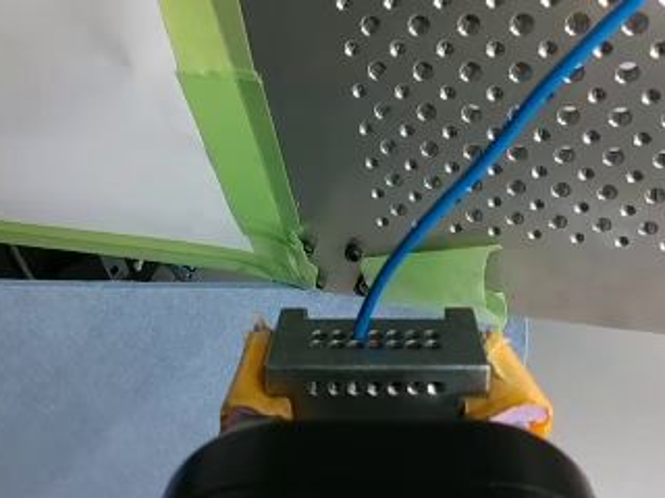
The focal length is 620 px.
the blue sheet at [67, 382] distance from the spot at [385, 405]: 445 mm
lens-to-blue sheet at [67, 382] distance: 498 mm
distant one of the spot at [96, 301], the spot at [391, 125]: the spot at [96, 301]
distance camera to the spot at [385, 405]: 116 mm
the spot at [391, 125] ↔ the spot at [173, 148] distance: 131 mm
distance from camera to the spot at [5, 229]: 481 mm
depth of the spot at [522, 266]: 335 mm
